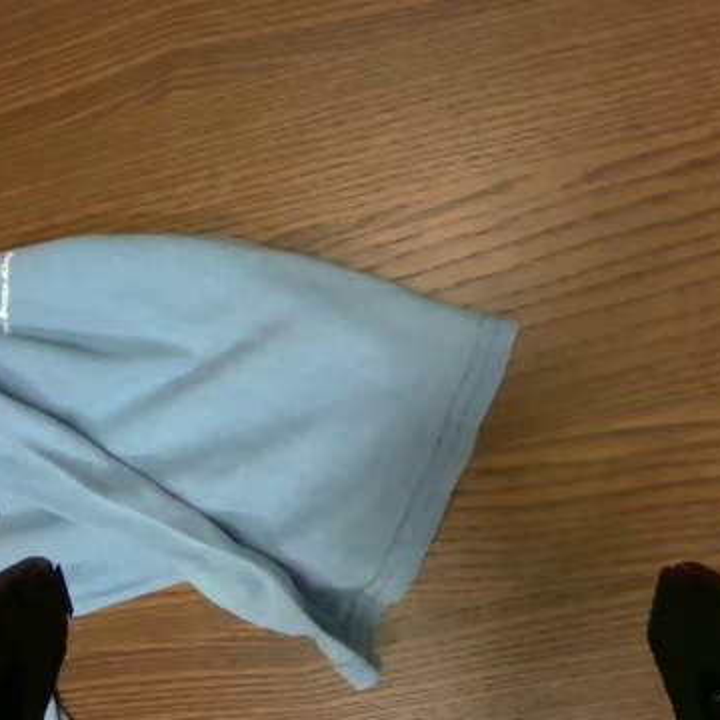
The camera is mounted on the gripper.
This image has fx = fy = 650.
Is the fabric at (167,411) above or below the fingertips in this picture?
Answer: Above.
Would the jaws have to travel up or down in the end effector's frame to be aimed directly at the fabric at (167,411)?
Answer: Down.
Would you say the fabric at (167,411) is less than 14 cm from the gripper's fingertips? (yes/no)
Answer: No.
